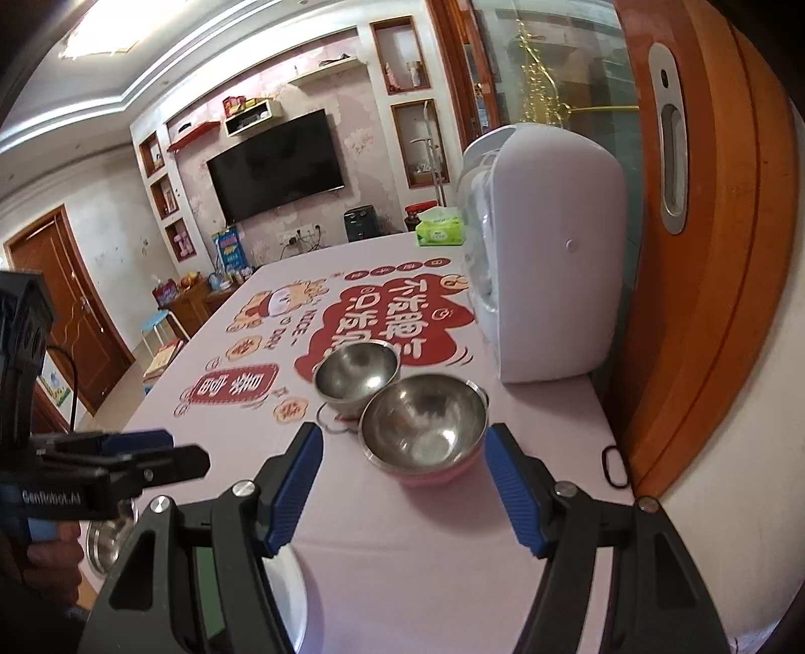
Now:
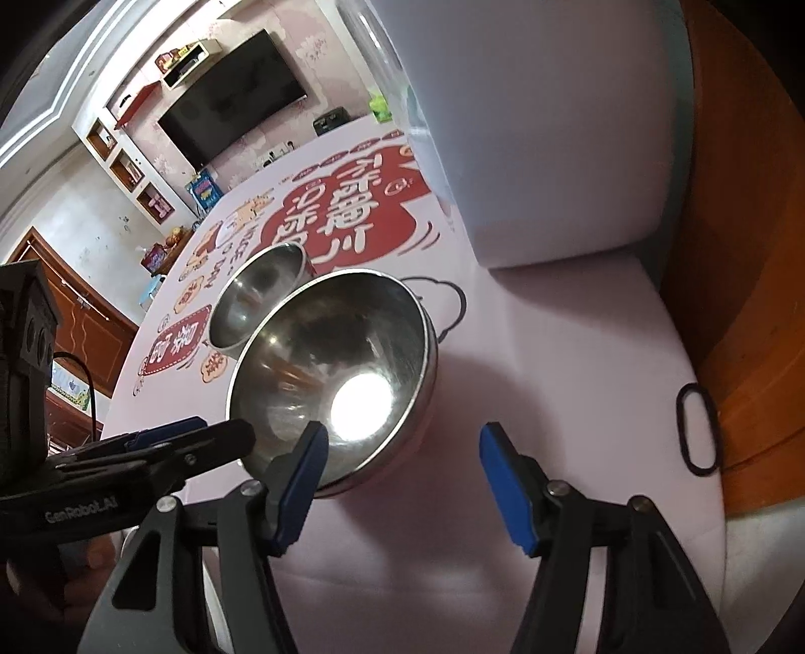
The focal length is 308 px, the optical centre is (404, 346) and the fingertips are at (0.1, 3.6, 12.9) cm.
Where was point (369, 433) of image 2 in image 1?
[440, 459]
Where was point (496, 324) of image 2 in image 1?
[506, 413]
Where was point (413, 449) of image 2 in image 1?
[463, 469]
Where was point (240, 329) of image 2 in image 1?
[336, 390]
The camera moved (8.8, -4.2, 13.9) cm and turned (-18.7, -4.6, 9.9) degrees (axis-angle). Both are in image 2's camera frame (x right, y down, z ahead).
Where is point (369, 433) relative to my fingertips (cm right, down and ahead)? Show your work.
Match in image 1: (440, 459)
Lens distortion: small
Without the rotation = (440, 459) rotated by (18.7, 4.6, -9.9) degrees = (472, 346)
Shift in x = 472 - 369 = 103 px
Pixels from centre = 472 - 404 = 68 px
Depth = (focal length * move right - pixels from centre * move ahead) / shift = (308 * 8.8 - 68 * 13.9) / 103 = (2710.4 - 945.2) / 103 = 1765.2 / 103 = 17.1 cm
Right of the camera: about -2.0 cm
Down from the camera: about 5.0 cm
From the fingertips = (right, down, depth) - fingertips = (-2.0, 5.0, 17.1) - (0.1, 3.6, 12.9) = (-2.1, 1.4, 4.2) cm
Between the fingers? no
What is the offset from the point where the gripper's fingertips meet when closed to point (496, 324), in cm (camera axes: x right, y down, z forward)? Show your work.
Match in image 1: (506, 413)
Lens distortion: too large to triangulate
Estimated depth: about 18.8 cm
Right of the camera: about 5.8 cm
Down from the camera: about -1.4 cm
From the fingertips = (right, down, depth) - fingertips = (5.8, -1.4, 18.8) - (0.1, 3.6, 12.9) = (5.7, -5.0, 5.9) cm
Between the fingers? no
